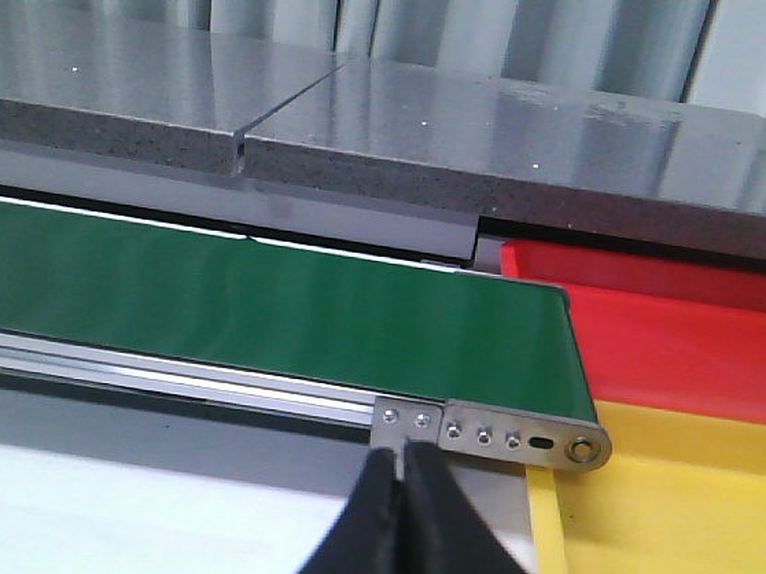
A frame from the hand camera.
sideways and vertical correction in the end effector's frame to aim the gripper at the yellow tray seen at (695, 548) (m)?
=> The alignment correction needed for the yellow tray seen at (695, 548) in the gripper's own frame is 0.149 m right and 0.164 m down.
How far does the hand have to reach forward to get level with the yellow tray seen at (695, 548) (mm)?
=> The yellow tray seen at (695, 548) is 188 mm ahead.
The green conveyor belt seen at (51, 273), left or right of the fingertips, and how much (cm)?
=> About 20.1 cm left, I think.
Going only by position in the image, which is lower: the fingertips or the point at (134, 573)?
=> In the image, the point at (134, 573) appears lower than the fingertips.
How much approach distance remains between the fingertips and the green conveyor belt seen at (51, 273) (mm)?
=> The green conveyor belt seen at (51, 273): 271 mm.
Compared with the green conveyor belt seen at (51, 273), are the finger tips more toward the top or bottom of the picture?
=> The finger tips are nearer the bottom of the picture than the green conveyor belt seen at (51, 273).
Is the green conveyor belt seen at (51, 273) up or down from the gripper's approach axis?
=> To aim directly at the green conveyor belt seen at (51, 273), the end effector must shift, in its own frame, down.
